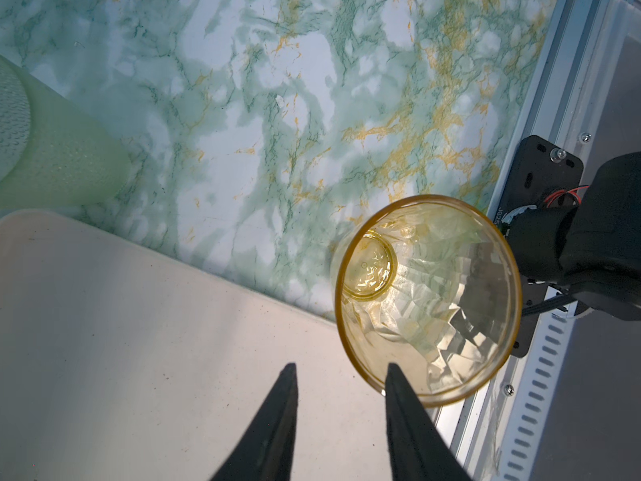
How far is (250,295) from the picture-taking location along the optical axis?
9.44 inches

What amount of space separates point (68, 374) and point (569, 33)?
560 mm

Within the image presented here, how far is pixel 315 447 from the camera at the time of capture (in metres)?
0.247

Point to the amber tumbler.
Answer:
[430, 300]

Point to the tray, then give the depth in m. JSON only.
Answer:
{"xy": [105, 333], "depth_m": 0.235}

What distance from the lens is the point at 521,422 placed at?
0.259m

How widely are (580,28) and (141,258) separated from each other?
489mm

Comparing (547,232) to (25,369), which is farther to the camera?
(25,369)

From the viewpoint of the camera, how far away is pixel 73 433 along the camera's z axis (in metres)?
0.235

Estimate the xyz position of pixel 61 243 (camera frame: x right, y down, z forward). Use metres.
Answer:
(-0.204, 0.001, 0.231)

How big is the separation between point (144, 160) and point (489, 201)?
319 mm

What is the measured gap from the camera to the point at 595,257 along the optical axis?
0.465ft

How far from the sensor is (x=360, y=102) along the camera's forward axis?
0.246 meters

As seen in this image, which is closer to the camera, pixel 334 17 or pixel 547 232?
pixel 547 232

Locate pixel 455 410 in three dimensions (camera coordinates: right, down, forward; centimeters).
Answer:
(12.9, 15.0, 25.6)

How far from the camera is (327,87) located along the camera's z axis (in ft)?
0.801

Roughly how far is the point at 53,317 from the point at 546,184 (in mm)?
446

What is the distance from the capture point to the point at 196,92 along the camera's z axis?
238 mm

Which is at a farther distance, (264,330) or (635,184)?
(264,330)
